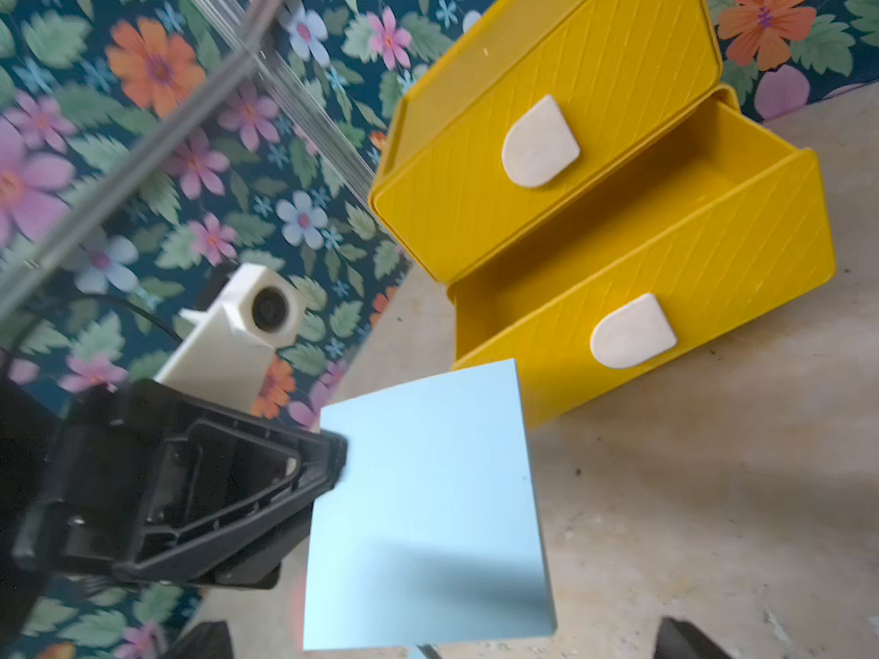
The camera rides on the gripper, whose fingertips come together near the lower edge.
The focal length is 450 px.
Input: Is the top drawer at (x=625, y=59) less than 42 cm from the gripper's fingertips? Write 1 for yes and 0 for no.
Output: 1
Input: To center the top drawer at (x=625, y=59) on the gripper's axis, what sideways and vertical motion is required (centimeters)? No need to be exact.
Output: right: 10 cm and up: 13 cm
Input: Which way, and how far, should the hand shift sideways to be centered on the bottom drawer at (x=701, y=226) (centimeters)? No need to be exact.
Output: right: 12 cm
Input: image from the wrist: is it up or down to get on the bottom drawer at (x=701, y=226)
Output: up
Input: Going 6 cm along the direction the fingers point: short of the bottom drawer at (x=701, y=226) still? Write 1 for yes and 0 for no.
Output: 1
